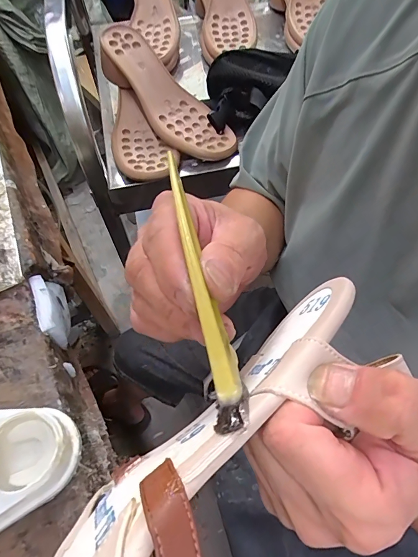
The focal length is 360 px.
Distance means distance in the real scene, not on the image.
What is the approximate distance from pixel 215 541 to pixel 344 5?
41.05 inches

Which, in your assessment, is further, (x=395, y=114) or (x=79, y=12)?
(x=79, y=12)

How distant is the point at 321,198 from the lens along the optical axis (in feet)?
1.007

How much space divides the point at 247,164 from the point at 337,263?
159 millimetres

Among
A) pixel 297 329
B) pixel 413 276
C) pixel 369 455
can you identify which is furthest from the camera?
pixel 413 276

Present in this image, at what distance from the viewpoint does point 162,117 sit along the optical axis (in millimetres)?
508

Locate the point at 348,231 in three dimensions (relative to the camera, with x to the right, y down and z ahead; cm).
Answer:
(11.3, -3.8, 29.3)

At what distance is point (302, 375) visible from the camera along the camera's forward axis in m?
0.141

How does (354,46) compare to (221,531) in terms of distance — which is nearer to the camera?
(354,46)

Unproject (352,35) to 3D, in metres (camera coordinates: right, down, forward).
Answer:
(0.101, -0.171, 0.255)

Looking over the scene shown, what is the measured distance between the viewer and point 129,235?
0.559 m

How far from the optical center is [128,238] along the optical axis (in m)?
0.560

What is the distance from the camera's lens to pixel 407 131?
9.12 inches

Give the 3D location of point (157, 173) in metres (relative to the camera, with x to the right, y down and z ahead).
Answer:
(-0.068, -0.139, 0.479)

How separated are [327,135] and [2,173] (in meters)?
0.491

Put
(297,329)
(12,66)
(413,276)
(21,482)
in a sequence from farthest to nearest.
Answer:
(12,66) → (21,482) → (413,276) → (297,329)

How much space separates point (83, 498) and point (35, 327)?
0.635 ft

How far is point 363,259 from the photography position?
0.292m

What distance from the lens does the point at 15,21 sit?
1.167 m

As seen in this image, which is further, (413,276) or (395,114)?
(413,276)

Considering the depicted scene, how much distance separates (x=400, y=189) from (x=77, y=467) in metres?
0.369

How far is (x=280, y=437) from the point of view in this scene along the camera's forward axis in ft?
0.414

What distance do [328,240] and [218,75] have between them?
0.360 m
